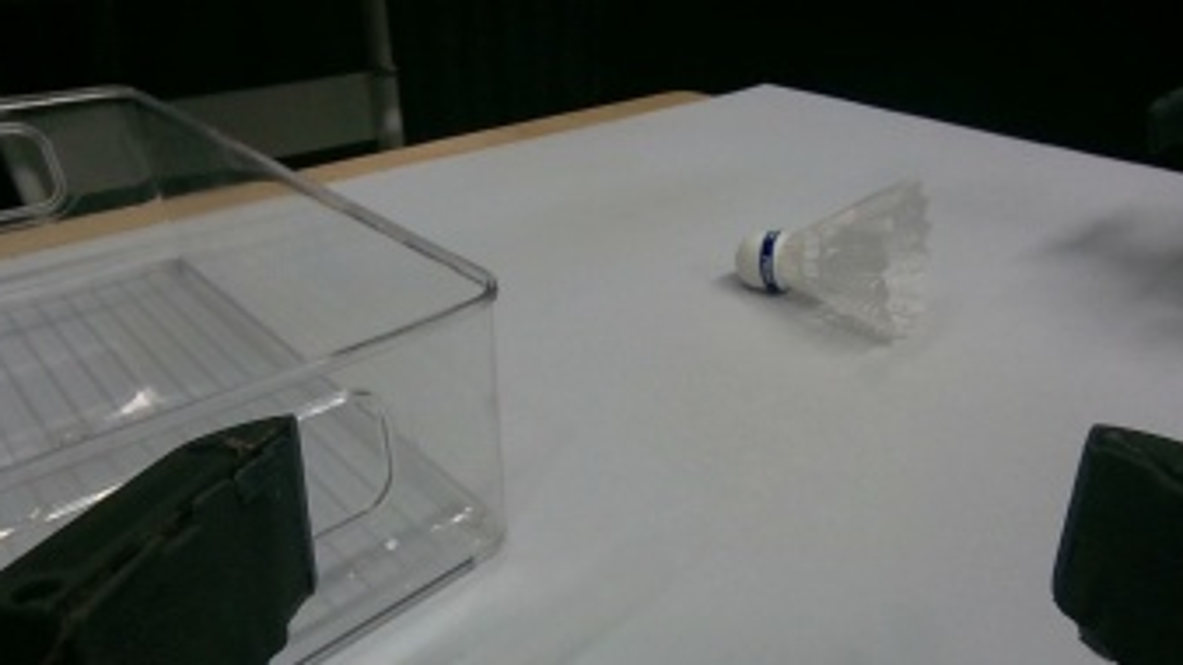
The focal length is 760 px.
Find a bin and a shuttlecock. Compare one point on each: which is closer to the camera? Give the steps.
Bin: pixel (134, 383), depth ~ 26.8 cm
Shuttlecock: pixel (841, 260), depth ~ 30.6 cm
Depths: 26.8 < 30.6
Answer: bin
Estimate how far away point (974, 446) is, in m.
0.254
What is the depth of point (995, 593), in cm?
20.1
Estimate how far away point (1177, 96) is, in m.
0.350
